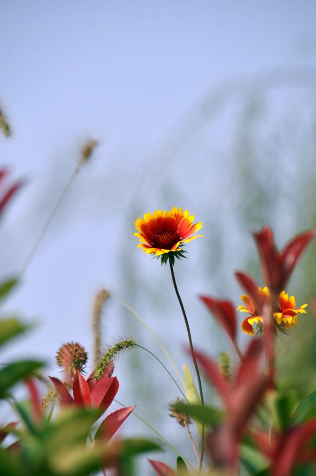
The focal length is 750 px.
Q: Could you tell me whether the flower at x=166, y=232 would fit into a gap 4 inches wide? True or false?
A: True
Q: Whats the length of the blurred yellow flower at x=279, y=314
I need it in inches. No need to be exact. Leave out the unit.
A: 2
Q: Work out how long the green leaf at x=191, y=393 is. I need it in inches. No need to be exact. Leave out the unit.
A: 2
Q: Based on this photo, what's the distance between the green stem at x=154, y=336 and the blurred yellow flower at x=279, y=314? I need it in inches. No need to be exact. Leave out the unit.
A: 5
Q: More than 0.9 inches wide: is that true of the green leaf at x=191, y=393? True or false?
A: False
